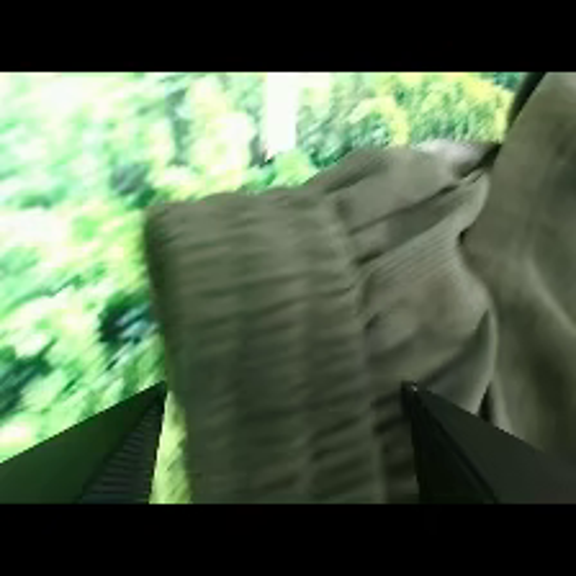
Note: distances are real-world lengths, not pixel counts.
The distance from the spot at pixel 47,345 to the spot at pixel 78,253 is 1 in.
The depth of the spot at pixel 168,353 is 6 in.
Seen from the camera, the spot at pixel 343,93 lies at a depth of 8 in.
The distance between the lens and the spot at pixel 209,415 is 6 in.
